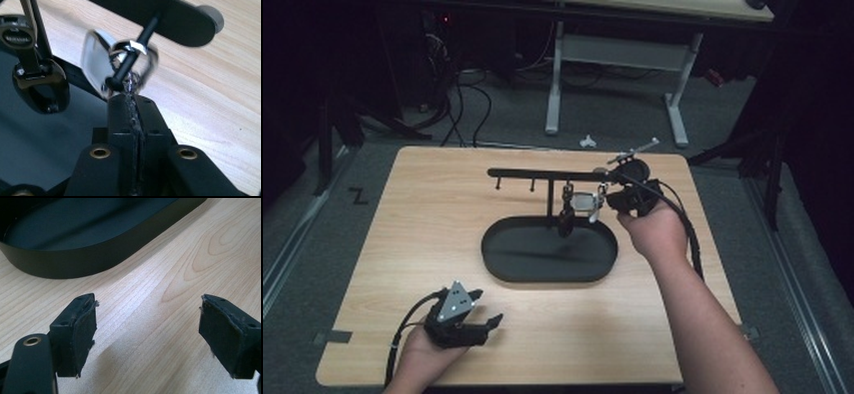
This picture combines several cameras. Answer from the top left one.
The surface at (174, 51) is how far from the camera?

33.4cm

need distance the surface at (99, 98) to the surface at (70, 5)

14.0cm

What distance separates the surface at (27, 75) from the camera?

17.2cm

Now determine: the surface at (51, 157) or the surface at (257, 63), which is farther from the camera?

the surface at (257, 63)

